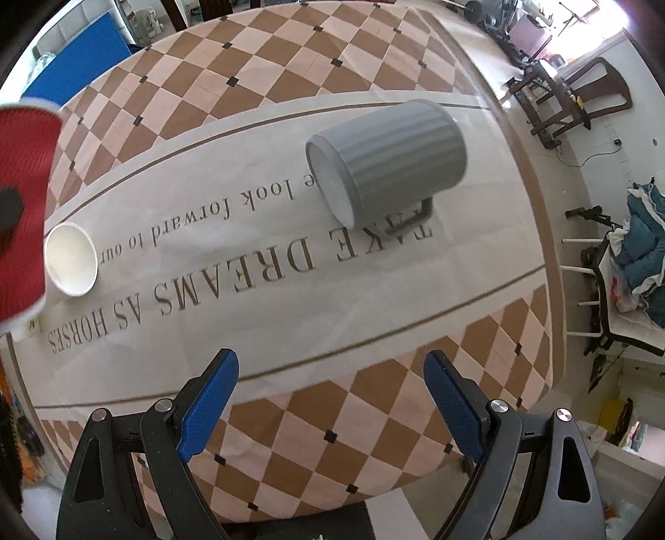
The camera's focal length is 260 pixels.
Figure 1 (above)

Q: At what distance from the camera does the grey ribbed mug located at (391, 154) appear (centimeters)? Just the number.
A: 14.5
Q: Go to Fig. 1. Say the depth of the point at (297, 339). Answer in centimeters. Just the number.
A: 21.8
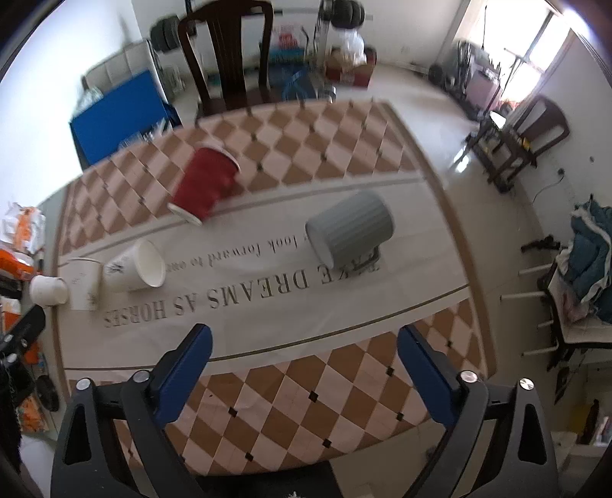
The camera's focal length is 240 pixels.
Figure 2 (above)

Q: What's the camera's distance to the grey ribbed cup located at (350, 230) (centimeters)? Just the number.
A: 29.8
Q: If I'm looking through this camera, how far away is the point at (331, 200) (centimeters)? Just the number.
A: 39.7
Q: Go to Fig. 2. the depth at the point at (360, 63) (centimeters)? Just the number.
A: 137.1
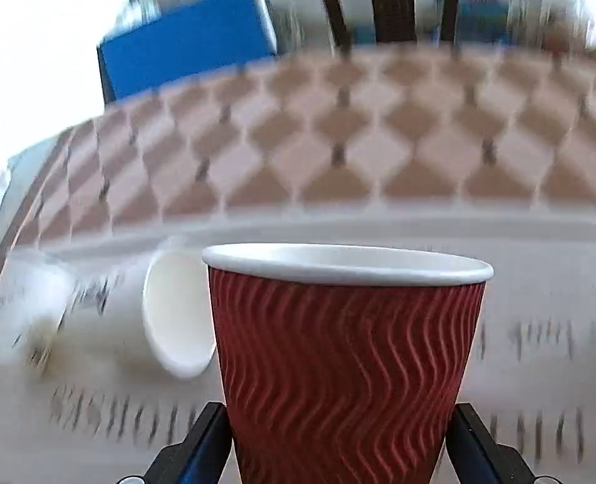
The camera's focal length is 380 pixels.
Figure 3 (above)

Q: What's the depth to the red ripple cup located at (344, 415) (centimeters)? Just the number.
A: 7.6
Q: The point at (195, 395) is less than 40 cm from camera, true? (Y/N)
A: Y
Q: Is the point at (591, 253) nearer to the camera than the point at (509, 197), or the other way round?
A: point at (591, 253)
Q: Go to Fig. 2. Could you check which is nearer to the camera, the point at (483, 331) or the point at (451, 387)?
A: point at (451, 387)
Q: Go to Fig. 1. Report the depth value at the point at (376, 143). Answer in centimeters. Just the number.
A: 14.3
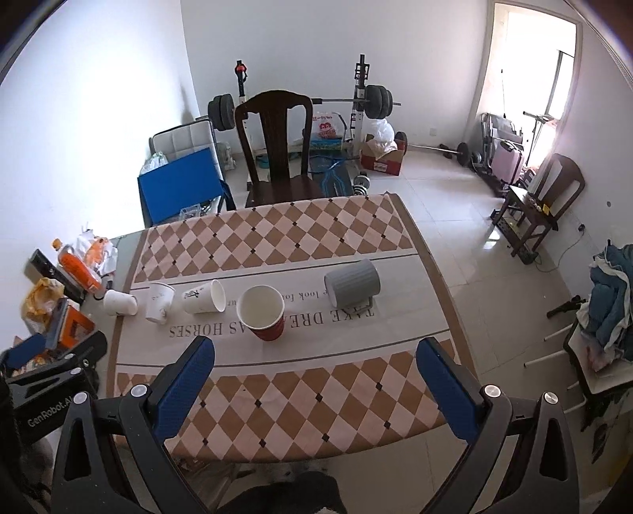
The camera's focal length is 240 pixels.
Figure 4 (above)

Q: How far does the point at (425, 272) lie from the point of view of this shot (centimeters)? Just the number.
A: 60.7
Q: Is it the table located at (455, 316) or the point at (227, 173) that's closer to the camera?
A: table located at (455, 316)
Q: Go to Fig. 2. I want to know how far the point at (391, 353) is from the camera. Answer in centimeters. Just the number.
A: 32.9
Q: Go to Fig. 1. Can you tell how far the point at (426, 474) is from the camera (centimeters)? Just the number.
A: 23.5
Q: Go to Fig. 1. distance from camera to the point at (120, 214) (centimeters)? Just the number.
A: 19.3
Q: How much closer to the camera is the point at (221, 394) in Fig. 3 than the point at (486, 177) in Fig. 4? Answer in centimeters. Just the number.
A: 198.1
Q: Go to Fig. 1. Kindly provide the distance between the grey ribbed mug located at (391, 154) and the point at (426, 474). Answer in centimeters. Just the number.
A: 34.2
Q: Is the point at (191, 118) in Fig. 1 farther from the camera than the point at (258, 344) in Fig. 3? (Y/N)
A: Y
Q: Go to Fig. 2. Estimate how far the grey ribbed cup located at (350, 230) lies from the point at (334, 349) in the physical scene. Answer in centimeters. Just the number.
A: 17.2
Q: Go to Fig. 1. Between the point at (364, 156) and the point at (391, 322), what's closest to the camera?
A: point at (364, 156)
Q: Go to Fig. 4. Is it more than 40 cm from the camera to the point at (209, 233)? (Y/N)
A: Y
